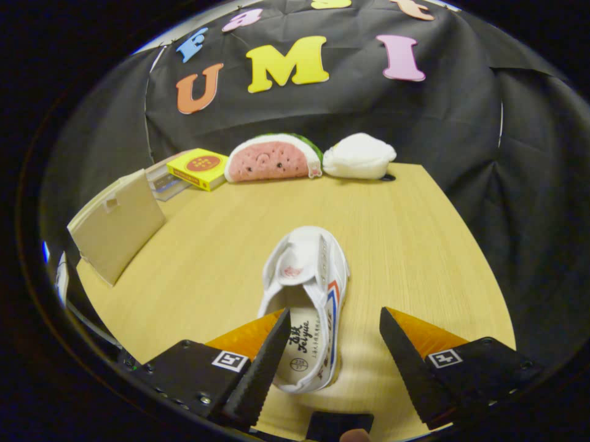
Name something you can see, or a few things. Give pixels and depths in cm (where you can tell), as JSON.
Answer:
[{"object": "beige storage box", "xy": [117, 226]}, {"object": "white plush", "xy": [360, 157], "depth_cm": 42.7}, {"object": "white canvas shoe", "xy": [307, 288]}, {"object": "yellow box", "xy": [198, 167], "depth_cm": 61.3}, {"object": "wooden table", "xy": [419, 258], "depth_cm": 21.4}, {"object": "watermelon-slice plush", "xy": [273, 159], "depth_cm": 51.3}]

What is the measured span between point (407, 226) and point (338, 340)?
0.746 feet

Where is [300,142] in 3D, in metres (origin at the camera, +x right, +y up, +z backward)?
(0.005, 0.244, -0.502)

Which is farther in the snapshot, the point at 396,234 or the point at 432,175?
the point at 432,175

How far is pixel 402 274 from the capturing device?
0.200m

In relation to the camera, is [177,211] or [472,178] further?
[472,178]

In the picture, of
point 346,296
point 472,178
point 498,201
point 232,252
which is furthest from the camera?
point 472,178

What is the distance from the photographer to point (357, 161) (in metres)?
0.433

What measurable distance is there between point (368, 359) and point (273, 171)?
0.519m

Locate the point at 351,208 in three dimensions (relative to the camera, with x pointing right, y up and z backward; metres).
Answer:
(0.106, 0.028, -0.361)

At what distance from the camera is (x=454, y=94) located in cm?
40.0

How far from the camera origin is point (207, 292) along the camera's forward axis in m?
0.238

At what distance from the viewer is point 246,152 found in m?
0.524

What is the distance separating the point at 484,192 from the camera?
53.8cm

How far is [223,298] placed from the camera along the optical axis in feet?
0.737

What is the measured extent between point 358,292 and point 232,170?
1.685ft

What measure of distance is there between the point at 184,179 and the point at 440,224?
74.0 centimetres

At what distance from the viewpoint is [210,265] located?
28.9 centimetres
